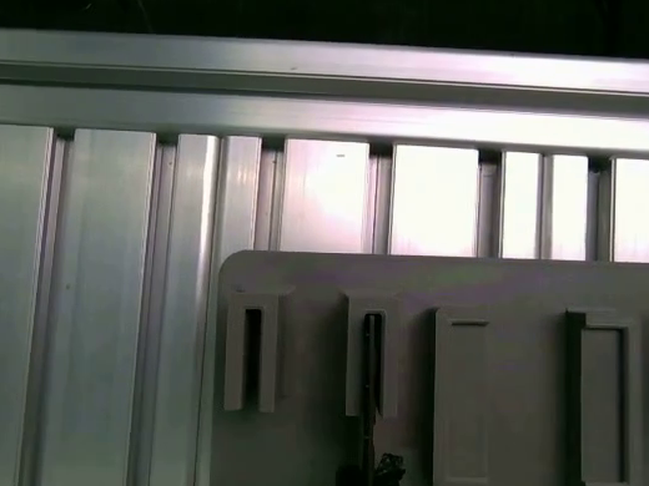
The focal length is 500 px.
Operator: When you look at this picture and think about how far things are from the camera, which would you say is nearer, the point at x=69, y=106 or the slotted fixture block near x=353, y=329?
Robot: The slotted fixture block near x=353, y=329
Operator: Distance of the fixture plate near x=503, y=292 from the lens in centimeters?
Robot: 17.0 cm
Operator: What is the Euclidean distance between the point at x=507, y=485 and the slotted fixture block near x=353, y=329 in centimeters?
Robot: 7.8 cm
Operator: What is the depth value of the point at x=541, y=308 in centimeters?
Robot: 17.0 cm
